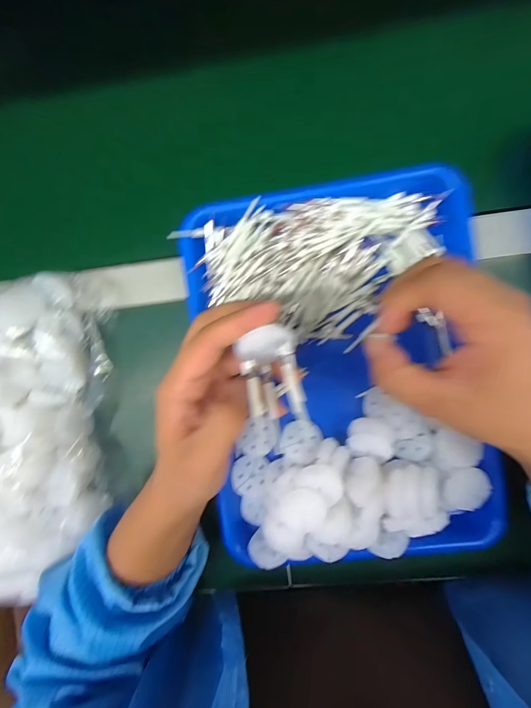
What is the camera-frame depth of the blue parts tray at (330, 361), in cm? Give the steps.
Edges: (365, 175), (408, 554)
Physical size across the view ≈ 33.6 cm
Size in pixels = √((408 − 365)² + (554 − 175)²) = 381 px
Focal length ≈ 310 px
Distance from the camera = focal length × physical size ÷ size in pixels = 310 × 33.6 ÷ 381 = 27.3 cm
